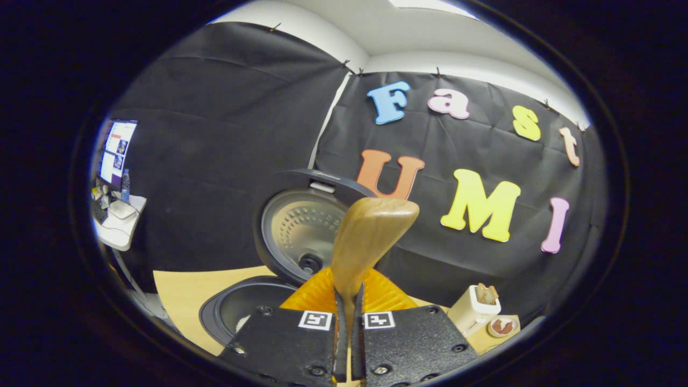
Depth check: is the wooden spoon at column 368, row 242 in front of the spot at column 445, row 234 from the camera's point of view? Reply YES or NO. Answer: YES.
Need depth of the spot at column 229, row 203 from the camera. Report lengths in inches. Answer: 29.3in.
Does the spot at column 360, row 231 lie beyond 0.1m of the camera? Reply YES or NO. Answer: NO.
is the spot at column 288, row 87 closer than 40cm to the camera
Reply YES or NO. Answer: NO.
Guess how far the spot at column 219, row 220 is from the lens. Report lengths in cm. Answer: 71.9cm.
